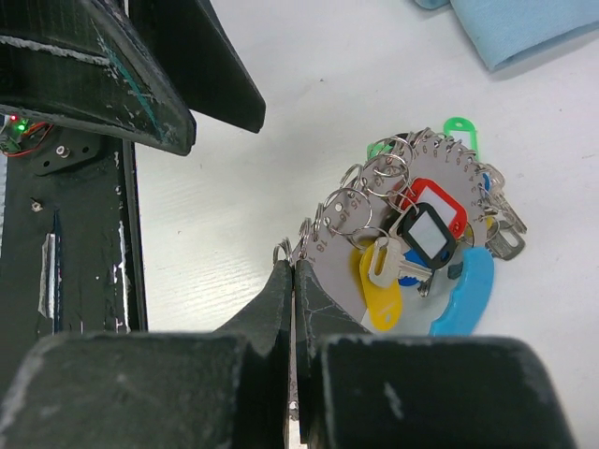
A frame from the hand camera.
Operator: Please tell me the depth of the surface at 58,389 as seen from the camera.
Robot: 0.031m
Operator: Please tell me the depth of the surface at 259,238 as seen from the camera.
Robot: 0.269m
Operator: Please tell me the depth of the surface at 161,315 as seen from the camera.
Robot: 0.266m
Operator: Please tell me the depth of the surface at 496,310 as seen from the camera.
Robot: 0.220m
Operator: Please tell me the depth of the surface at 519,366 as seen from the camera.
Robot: 0.033m
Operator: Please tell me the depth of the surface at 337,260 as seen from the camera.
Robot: 0.164m
